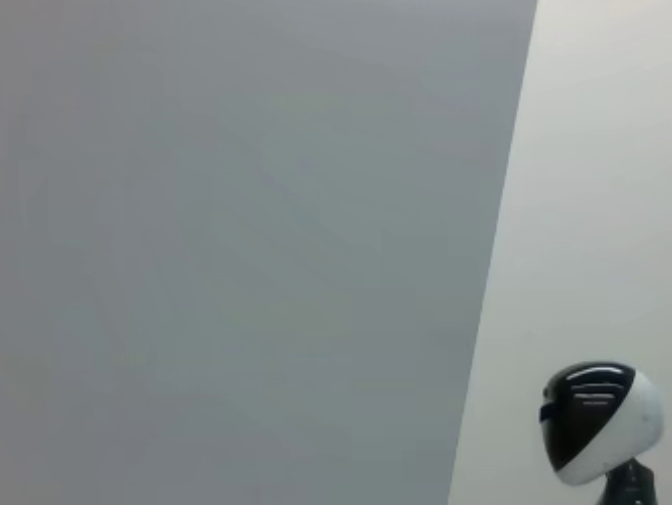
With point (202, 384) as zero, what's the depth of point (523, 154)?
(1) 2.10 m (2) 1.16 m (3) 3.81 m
1

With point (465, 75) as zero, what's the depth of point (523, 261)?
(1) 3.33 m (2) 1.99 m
2

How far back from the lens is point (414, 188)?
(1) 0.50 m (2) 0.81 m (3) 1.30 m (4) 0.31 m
2

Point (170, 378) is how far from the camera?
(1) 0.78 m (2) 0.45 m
1

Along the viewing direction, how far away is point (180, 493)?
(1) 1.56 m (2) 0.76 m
2

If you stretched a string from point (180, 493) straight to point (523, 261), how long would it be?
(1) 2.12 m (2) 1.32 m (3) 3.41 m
1

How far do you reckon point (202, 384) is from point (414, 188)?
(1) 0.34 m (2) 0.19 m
2

